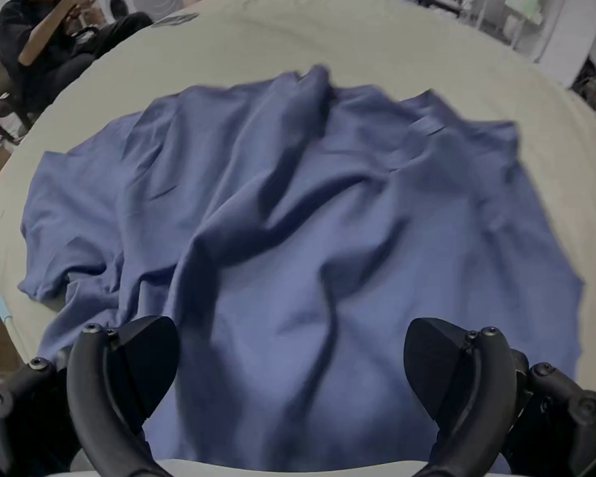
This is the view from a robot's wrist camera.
| estimated depth of the spot at <459, 155> | 0.178 m. |
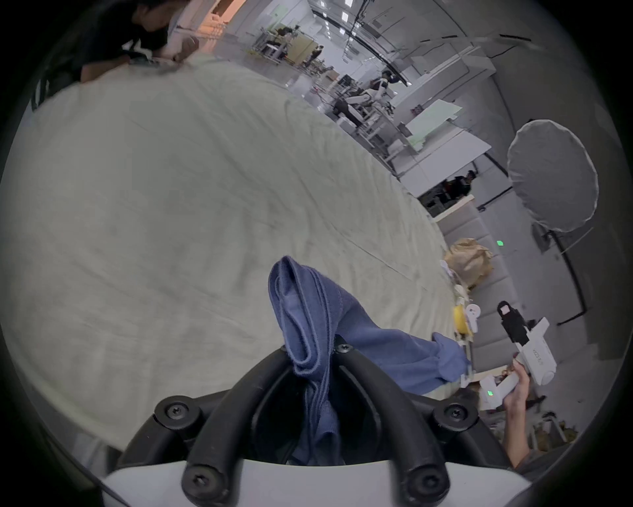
| estimated depth of the spot at <364, 140> | 3.450 m. |
